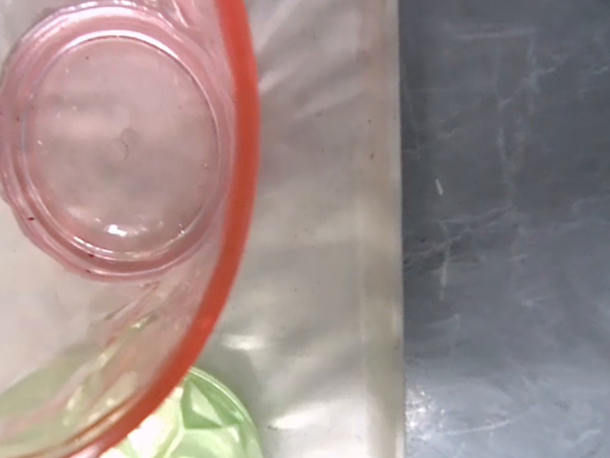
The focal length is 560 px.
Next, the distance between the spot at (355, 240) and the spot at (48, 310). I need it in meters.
0.087 m
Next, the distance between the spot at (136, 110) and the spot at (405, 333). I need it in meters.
0.091 m
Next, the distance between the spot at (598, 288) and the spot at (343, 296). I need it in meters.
0.068 m
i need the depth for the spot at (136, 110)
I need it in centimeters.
14.8 cm
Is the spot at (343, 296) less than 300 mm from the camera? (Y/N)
Y
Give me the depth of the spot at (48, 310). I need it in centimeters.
15.2 cm
